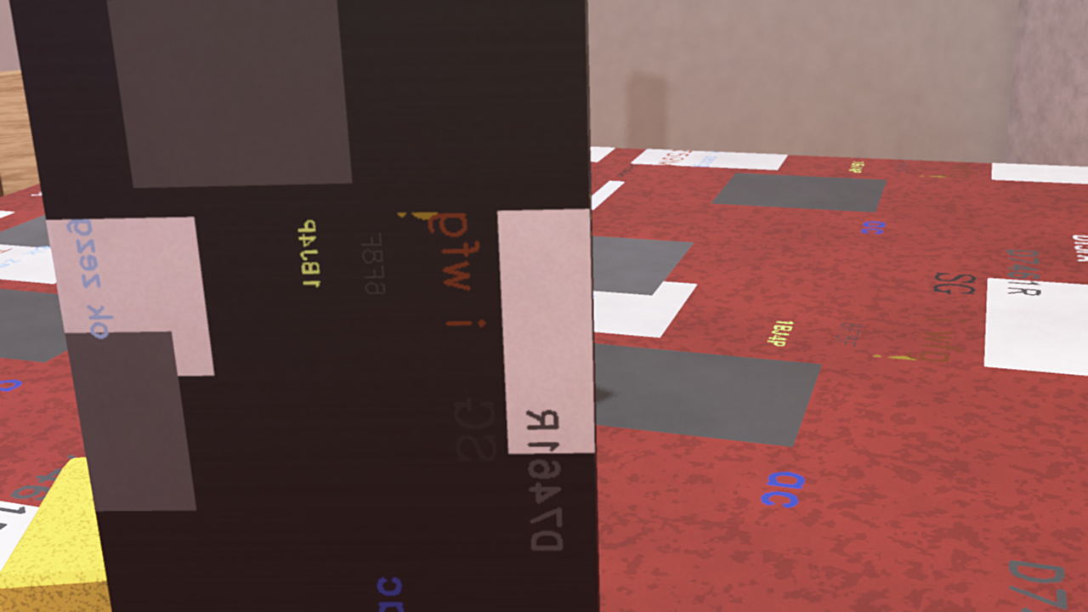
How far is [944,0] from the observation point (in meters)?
4.073

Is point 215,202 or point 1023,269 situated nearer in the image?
point 215,202

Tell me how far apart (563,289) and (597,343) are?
307 millimetres

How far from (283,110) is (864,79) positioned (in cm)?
410.6

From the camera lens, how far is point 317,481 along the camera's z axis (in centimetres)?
21.2

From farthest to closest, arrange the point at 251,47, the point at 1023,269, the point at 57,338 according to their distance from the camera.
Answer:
the point at 1023,269, the point at 57,338, the point at 251,47

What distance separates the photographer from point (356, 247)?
19.8 cm

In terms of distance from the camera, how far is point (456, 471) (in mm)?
210

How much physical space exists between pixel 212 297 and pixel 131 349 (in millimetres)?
17

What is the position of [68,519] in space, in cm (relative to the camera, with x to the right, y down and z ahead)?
(-11.8, 5.3, 31.3)

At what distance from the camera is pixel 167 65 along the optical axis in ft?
0.621

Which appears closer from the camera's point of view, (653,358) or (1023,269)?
(653,358)

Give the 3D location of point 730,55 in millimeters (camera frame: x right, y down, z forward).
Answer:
(582, -781, 3951)

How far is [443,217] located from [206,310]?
4.1cm

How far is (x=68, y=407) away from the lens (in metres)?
0.461

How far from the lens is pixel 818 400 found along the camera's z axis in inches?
17.54

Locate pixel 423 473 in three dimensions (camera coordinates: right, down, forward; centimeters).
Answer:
(-2.0, 2.8, 21.0)

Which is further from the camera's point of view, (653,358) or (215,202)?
(653,358)

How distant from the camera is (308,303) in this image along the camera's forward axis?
0.201 meters

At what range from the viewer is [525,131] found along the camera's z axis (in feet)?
0.625

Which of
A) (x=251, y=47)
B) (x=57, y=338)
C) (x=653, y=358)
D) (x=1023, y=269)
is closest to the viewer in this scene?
(x=251, y=47)
